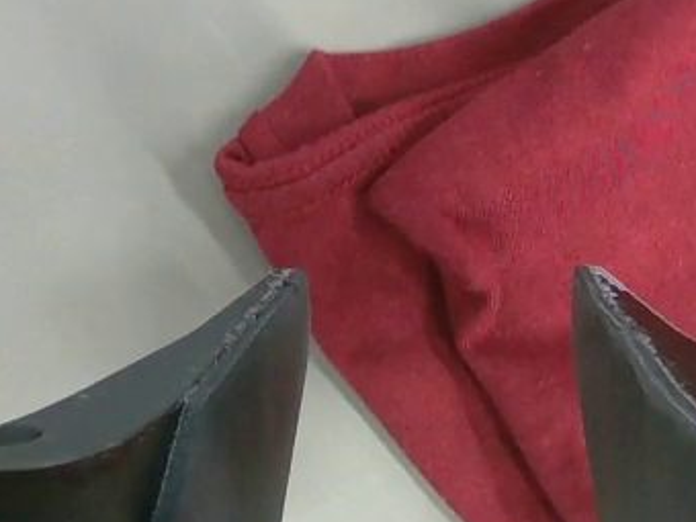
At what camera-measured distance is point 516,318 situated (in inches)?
7.22

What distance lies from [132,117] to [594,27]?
106 millimetres

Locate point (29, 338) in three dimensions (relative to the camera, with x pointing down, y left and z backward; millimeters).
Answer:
(16, 66, -175)

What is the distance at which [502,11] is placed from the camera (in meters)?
0.197

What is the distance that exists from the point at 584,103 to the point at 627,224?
3.2cm

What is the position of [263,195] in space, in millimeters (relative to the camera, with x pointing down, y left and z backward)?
(-14, 18, -175)

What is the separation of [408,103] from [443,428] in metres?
0.077

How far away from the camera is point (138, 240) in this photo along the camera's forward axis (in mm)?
179

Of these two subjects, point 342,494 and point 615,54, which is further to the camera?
point 342,494

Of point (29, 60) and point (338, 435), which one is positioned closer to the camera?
point (29, 60)

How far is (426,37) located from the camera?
0.192 metres

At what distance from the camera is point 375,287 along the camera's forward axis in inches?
7.24

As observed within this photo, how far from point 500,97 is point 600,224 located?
0.039 metres

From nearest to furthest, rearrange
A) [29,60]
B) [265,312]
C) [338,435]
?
[265,312] → [29,60] → [338,435]

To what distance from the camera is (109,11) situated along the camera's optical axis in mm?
174

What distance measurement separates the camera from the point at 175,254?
181 mm

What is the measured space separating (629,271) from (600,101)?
0.141ft

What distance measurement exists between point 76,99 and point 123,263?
1.43 inches

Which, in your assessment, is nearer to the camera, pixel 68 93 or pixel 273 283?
pixel 273 283

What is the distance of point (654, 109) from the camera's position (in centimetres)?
17.9

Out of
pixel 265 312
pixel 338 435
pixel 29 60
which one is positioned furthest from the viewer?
pixel 338 435

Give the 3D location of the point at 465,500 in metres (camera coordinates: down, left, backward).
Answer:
(0.058, -0.029, -0.198)

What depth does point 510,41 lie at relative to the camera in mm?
195
